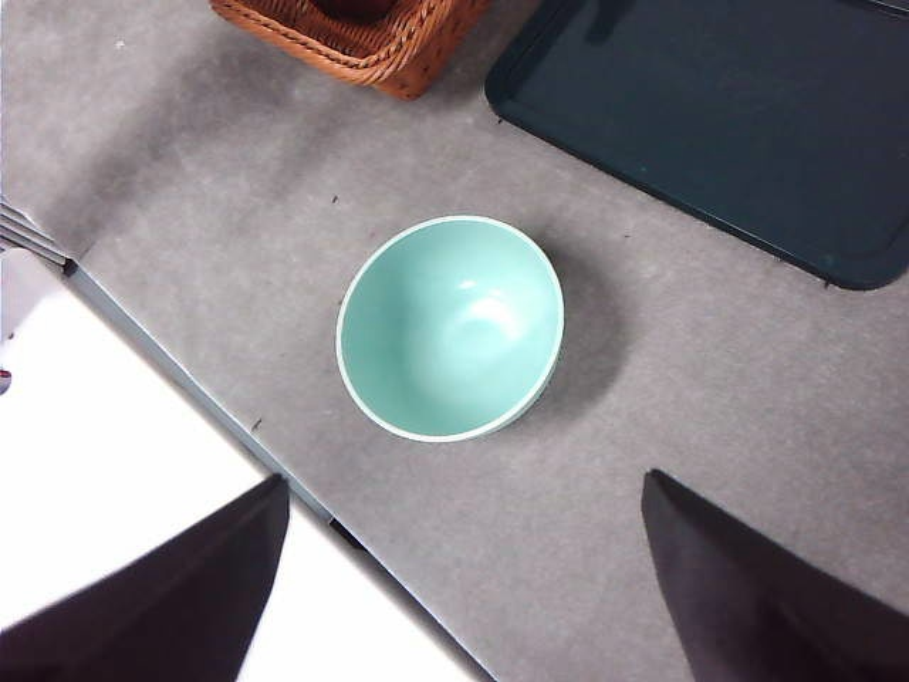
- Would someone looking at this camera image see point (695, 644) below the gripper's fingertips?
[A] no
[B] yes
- B
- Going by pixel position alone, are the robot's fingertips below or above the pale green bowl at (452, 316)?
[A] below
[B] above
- A
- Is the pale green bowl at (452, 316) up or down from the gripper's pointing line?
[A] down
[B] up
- A
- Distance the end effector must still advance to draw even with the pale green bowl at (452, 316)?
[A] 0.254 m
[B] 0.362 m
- A
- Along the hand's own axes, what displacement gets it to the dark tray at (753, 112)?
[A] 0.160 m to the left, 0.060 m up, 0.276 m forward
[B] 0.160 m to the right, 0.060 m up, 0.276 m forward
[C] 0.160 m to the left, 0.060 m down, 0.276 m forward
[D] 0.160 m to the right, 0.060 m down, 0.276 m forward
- B
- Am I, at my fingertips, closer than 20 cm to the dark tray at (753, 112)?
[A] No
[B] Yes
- A
